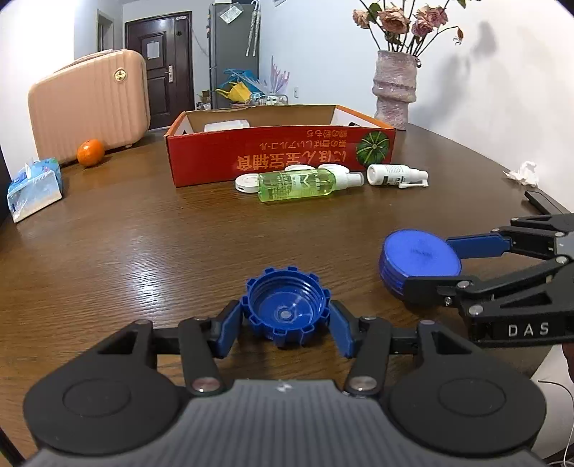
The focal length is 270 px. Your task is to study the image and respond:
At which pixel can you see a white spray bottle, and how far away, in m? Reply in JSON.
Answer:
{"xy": [395, 175], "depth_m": 0.332}

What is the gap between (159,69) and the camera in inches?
137.32

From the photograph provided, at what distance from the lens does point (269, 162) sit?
0.343 metres

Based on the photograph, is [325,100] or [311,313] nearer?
[311,313]

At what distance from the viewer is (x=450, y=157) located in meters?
0.516

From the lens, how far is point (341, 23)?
1086 millimetres

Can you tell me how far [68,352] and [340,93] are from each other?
1.552m

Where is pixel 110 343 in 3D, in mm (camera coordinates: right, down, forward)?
(-60, 35, 72)

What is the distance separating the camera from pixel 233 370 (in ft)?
0.453

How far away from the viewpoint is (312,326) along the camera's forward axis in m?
0.142

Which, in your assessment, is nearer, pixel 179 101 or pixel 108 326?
pixel 108 326

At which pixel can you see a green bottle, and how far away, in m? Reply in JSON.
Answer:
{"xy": [298, 185], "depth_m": 0.287}

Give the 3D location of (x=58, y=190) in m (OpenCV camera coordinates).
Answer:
(-0.366, -0.080, 0.310)

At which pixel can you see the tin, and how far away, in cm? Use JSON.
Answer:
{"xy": [412, 252], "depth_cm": 17.9}

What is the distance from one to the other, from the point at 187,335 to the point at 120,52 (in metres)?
0.617

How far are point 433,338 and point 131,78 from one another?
64.5cm

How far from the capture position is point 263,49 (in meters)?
2.360

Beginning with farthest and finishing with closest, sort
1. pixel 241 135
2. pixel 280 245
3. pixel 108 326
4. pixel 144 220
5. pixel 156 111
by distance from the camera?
pixel 156 111 → pixel 241 135 → pixel 144 220 → pixel 280 245 → pixel 108 326

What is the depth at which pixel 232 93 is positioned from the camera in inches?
96.64

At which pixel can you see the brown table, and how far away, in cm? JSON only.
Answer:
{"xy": [144, 244], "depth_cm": 23.2}

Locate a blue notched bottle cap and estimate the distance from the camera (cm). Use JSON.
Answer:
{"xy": [287, 309], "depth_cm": 15.8}

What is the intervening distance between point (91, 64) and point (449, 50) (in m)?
0.999

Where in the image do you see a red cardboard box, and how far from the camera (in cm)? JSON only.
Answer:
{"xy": [279, 157], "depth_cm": 34.2}
